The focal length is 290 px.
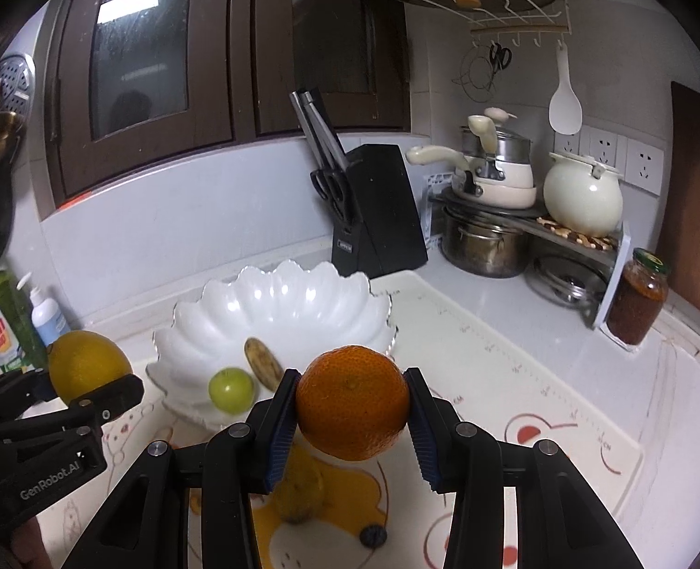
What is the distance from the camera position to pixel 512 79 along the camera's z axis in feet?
1.344

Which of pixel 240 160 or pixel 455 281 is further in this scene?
pixel 455 281

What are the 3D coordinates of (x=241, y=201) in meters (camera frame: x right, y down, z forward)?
(-0.177, -0.137, 0.431)

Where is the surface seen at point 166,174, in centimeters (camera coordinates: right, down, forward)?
(-27.8, -17.2, 34.7)

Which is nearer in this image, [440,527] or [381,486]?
[440,527]

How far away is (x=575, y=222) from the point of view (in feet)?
1.153

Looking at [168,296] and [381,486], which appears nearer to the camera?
[381,486]

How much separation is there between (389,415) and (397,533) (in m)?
0.168

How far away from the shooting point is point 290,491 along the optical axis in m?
0.171

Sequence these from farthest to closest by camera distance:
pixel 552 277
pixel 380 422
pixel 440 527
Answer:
pixel 552 277 → pixel 440 527 → pixel 380 422

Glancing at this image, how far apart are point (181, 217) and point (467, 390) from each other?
46.7 cm

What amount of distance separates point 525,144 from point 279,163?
1.439 feet

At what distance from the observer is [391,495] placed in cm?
19.1

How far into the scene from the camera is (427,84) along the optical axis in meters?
0.508

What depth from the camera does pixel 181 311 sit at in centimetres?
33.5

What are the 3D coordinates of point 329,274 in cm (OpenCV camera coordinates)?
(-2.9, -1.4, 40.2)

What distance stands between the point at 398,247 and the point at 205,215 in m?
0.327

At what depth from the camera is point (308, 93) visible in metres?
0.320

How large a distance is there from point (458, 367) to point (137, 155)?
1.934 ft

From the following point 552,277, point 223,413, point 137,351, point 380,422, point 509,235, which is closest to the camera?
point 380,422

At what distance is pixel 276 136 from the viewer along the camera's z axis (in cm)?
47.0

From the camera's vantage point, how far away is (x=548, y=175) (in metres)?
0.391

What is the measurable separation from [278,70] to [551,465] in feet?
1.963
